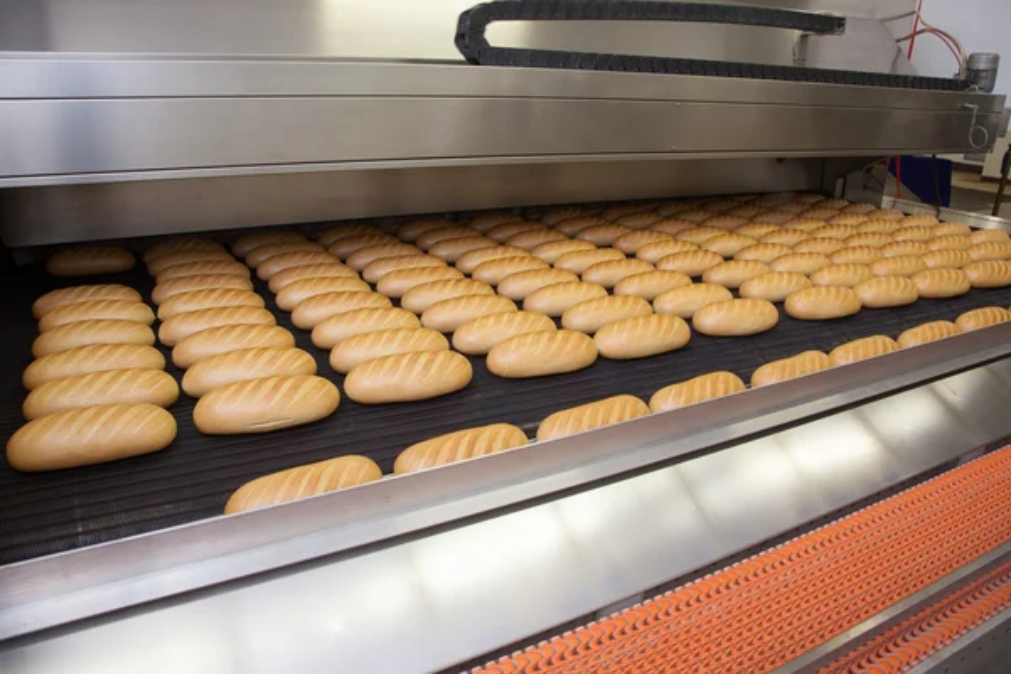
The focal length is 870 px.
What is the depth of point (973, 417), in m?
1.57
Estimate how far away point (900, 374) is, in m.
1.56
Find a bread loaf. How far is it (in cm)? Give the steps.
Location: (101, 391)
Endpoints: (26, 400), (174, 383)
Size in the image = √((174 - 26)² + (400 - 383)²) = 149 px
Real size ≈ 23.5 cm
Distance from the camera = focal length × real size / size in the image = 870 × 23.5 / 149 = 137.2 cm
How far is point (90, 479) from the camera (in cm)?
122.8
